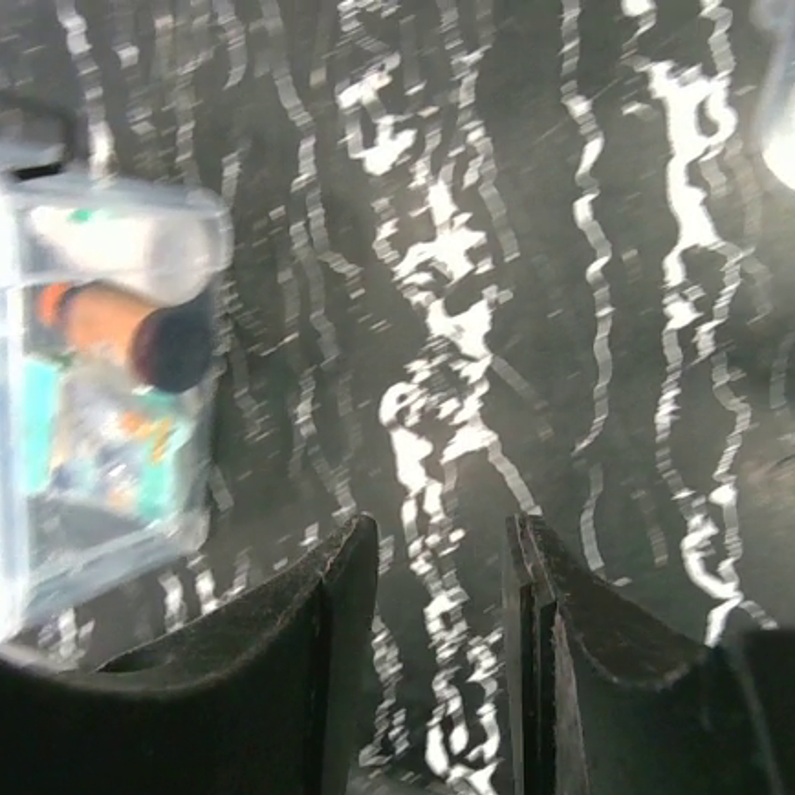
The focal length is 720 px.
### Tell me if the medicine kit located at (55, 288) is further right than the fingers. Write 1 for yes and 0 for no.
0

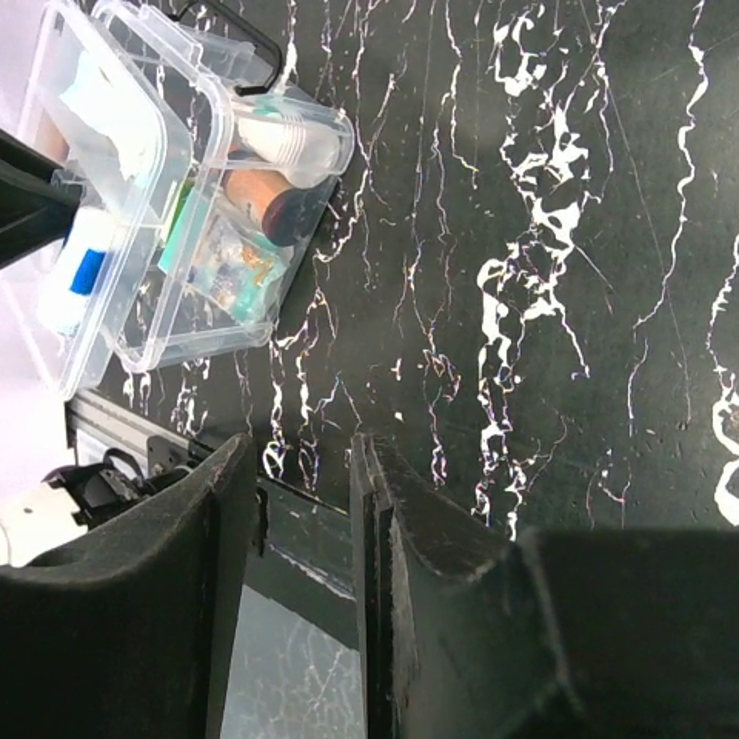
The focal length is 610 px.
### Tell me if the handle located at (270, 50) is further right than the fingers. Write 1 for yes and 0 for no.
0

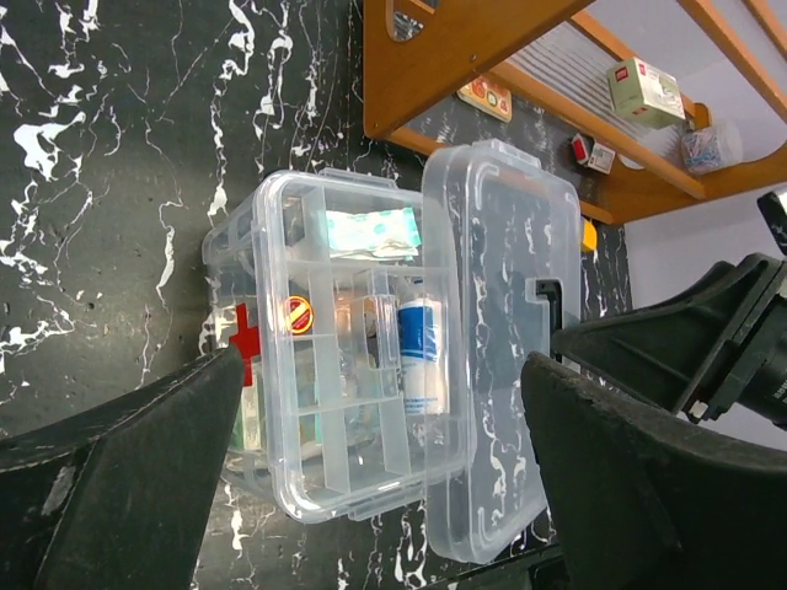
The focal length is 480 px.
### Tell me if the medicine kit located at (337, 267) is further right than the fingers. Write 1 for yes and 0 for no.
0

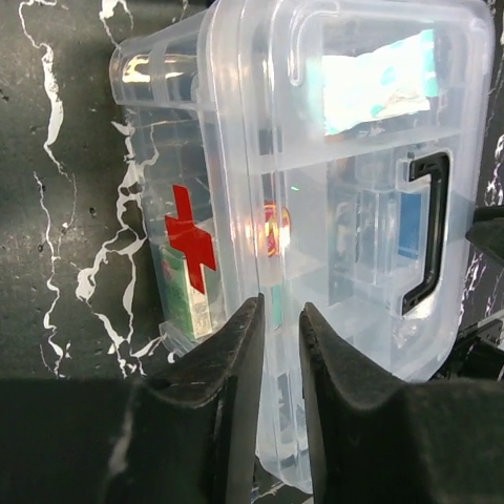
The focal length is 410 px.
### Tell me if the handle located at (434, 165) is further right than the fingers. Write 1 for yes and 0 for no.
1

